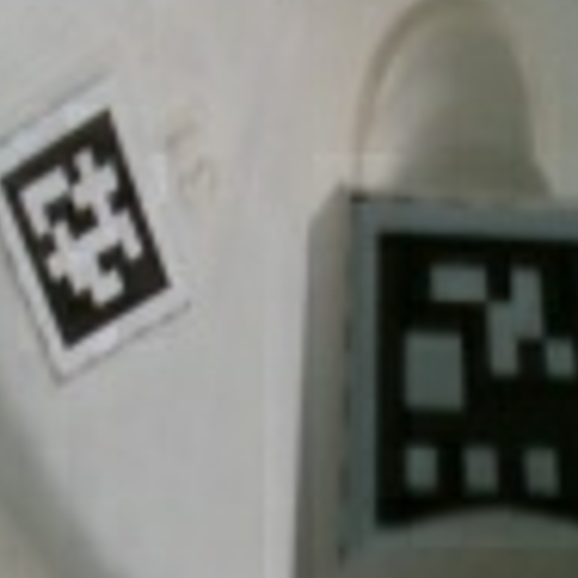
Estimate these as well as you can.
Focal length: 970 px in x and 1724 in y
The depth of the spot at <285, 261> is 16 centimetres.
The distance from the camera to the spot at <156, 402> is 17 centimetres.
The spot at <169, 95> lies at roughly 16 centimetres from the camera.
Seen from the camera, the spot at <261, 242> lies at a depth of 16 centimetres.
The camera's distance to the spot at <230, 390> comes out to 17 centimetres.
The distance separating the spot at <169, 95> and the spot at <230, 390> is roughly 3 centimetres.
